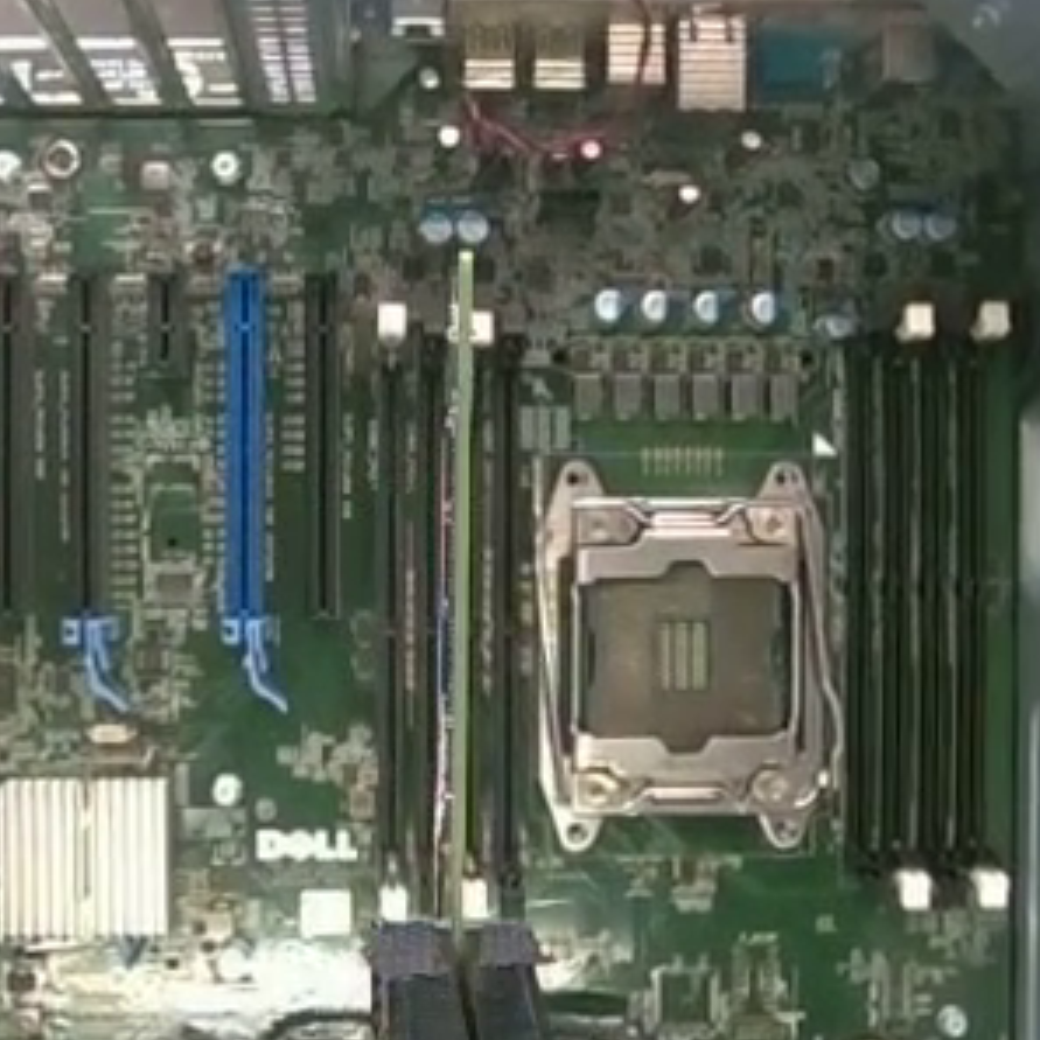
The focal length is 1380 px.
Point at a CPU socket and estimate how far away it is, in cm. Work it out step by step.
Location: (684, 607)
Opposite edges: (685, 500), (690, 815)
Size in the image = √((690 − 685)² + (815 − 500)²) = 315 px
Physical size ≈ 8.4 cm
Distance from the camera = focal length × physical size ÷ size in the image = 1380 × 8.4 ÷ 315 = 36.8 cm
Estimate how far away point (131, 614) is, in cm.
36.8
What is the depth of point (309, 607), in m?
0.362
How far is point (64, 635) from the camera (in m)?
0.357
